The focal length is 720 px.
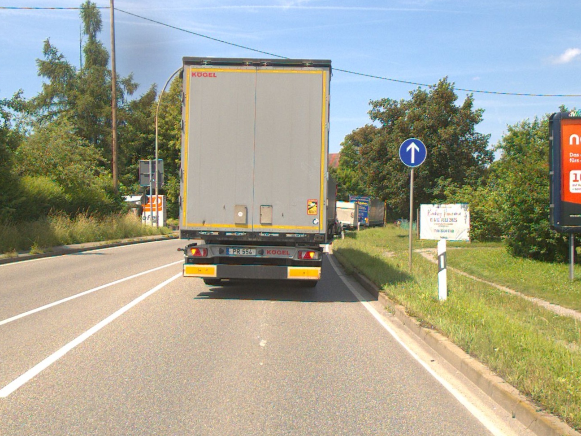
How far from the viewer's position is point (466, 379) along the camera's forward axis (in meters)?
6.88

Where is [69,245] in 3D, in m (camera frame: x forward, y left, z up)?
(27.18, 8.36, -0.99)

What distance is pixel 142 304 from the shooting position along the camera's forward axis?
459 inches

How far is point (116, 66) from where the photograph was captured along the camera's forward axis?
3887 cm

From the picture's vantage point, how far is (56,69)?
44.6 metres

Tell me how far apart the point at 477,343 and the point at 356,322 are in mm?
2878

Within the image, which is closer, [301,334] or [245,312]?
[301,334]

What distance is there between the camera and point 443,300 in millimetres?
10682

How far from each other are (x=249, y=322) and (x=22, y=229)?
680 inches

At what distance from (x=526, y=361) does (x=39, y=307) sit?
295 inches

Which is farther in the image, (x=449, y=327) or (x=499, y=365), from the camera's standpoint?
(x=449, y=327)

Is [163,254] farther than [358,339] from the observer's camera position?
Yes

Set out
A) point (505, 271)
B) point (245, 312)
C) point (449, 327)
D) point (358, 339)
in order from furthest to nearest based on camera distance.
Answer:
point (505, 271) > point (245, 312) > point (358, 339) > point (449, 327)

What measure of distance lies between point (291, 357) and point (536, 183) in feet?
60.0

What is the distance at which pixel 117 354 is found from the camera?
7624 millimetres

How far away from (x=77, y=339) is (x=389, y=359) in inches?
143

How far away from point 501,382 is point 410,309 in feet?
13.6

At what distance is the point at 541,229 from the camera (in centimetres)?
2386

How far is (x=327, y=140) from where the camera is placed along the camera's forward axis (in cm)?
1242

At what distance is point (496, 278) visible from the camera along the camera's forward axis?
19.9 meters

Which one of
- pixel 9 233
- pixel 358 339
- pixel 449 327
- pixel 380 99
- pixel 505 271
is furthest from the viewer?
pixel 380 99

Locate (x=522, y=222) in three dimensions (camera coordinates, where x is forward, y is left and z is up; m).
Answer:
(24.56, -7.82, -0.13)

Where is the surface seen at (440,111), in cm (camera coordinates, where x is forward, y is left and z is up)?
(4071, -842, 568)
